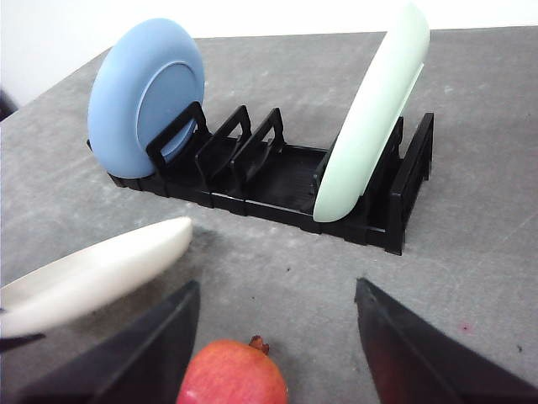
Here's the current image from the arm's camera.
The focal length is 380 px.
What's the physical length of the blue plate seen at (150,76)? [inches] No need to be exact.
It comes to about 7 in.
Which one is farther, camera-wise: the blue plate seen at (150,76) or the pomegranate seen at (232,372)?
The blue plate is further away.
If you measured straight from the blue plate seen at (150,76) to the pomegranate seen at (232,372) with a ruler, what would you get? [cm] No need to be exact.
I get 31 cm.
